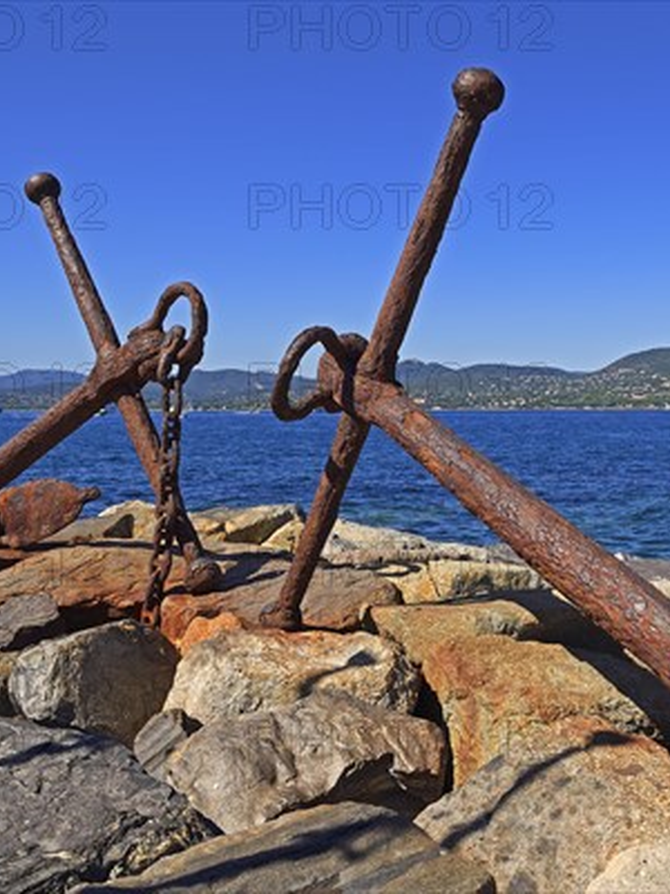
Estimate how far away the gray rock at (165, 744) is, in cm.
351.7
